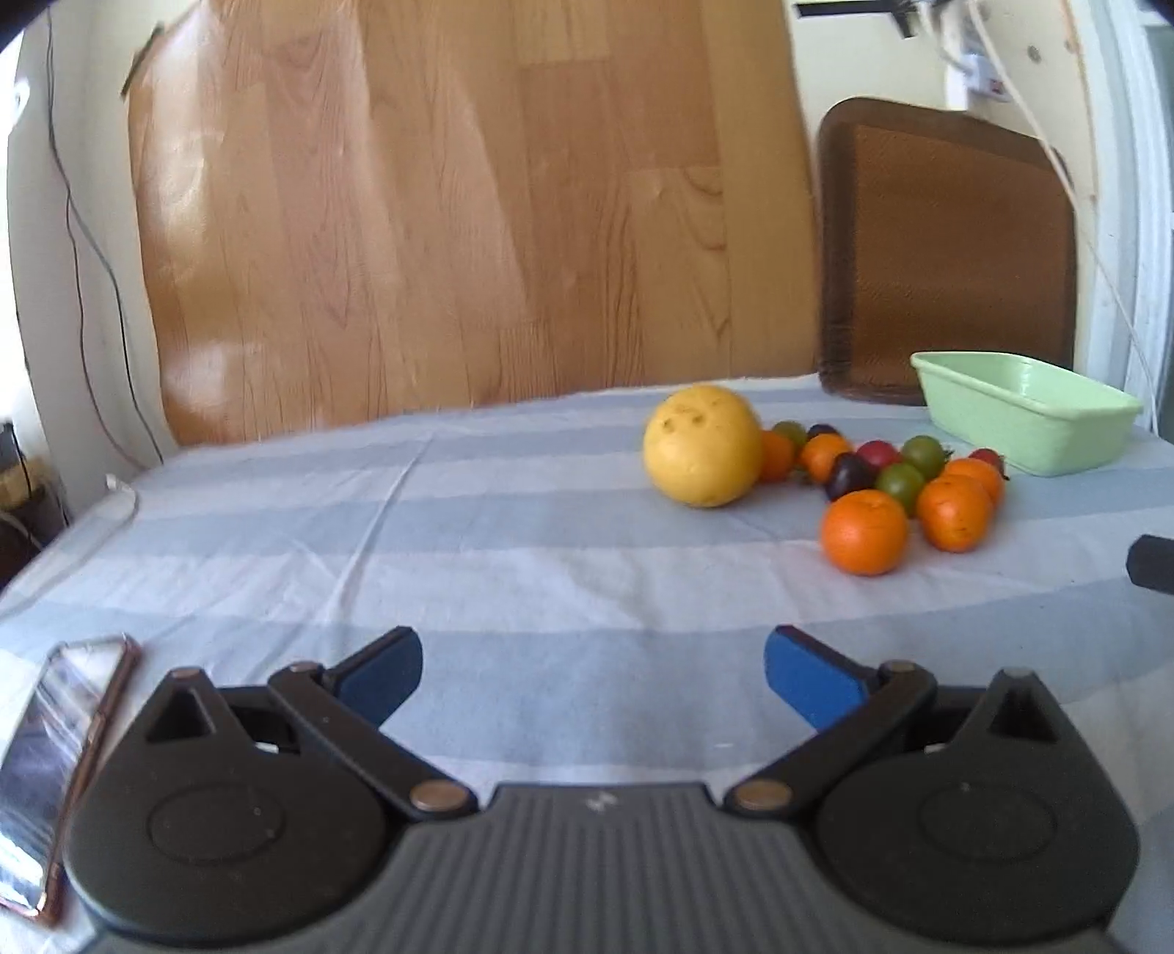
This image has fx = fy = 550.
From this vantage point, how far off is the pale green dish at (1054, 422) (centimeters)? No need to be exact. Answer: Approx. 26 centimeters.
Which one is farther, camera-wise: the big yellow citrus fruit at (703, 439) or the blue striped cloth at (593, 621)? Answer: The big yellow citrus fruit.
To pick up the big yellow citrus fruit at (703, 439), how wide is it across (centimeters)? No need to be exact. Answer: Approx. 6 centimeters.
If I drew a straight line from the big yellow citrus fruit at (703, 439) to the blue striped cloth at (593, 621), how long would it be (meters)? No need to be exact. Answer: Approx. 0.11 meters.
